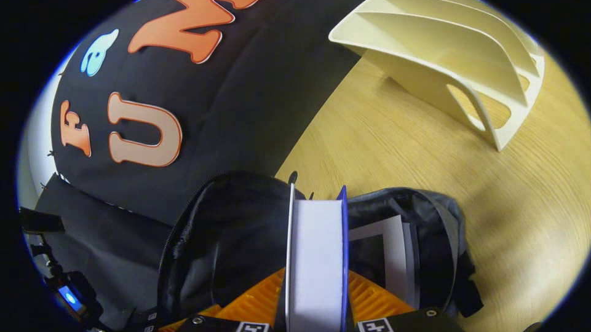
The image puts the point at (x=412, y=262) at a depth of 0.172 meters.
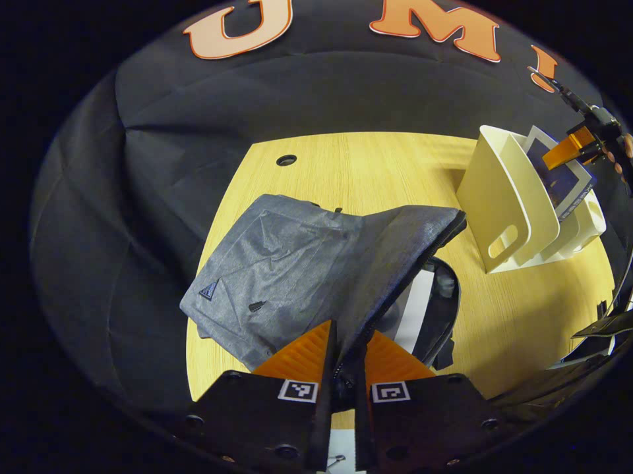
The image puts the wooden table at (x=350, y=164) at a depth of 0.482 meters.
